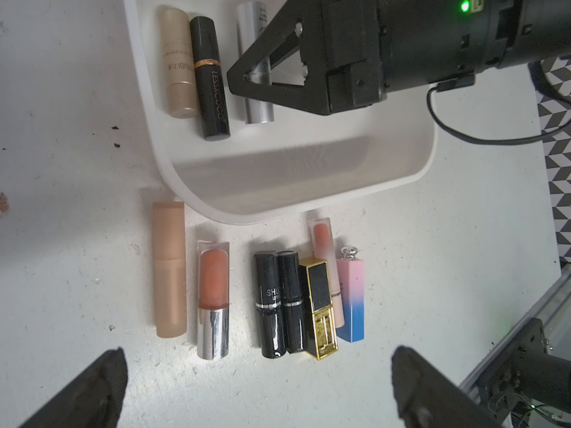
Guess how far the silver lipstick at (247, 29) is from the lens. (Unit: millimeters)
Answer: Looking through the camera, the silver lipstick at (247, 29) is about 220mm away.
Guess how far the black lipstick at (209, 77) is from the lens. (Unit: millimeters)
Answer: Looking through the camera, the black lipstick at (209, 77) is about 207mm away.
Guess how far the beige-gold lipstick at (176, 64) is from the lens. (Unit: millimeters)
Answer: Looking through the camera, the beige-gold lipstick at (176, 64) is about 204mm away.
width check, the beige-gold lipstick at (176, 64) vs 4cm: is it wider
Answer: no
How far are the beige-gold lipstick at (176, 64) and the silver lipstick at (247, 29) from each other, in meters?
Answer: Measured in 3D, the distance from the beige-gold lipstick at (176, 64) to the silver lipstick at (247, 29) is 0.064m.
